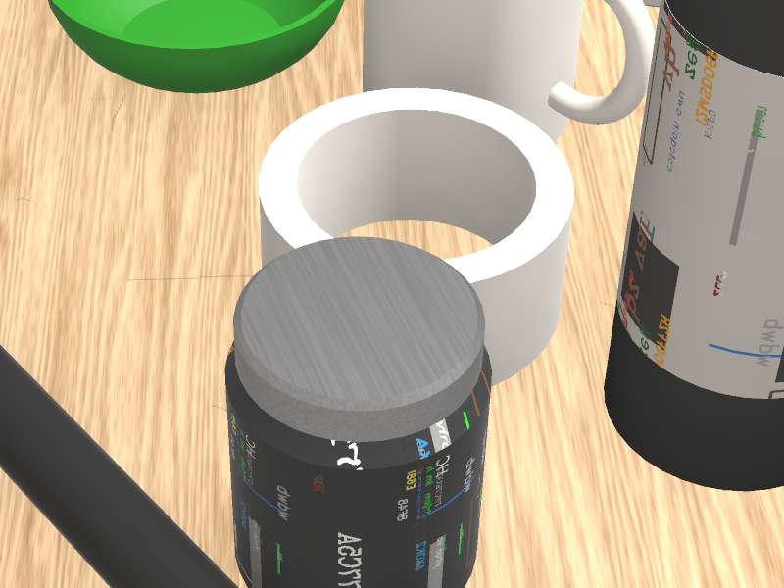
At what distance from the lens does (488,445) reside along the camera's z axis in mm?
549

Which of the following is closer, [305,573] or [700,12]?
[700,12]

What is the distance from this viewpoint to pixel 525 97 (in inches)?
24.96

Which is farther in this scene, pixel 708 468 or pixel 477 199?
pixel 477 199

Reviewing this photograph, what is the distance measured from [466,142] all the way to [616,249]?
0.217 feet

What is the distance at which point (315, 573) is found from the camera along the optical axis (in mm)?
471

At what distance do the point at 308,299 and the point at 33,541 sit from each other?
12.4cm

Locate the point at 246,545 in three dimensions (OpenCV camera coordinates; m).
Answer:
(-0.039, 0.068, 0.486)

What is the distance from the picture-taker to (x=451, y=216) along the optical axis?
0.623 meters

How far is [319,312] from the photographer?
0.453 m

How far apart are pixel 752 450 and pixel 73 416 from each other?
8.13 inches

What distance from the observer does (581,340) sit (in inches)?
23.01

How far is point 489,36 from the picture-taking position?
0.611 metres

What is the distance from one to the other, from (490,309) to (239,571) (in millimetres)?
111

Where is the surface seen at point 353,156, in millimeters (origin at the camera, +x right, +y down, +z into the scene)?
(-13, -46, 601)

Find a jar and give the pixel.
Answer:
(357, 418)

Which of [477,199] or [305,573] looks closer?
[305,573]

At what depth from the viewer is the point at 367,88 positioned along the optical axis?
25.95 inches
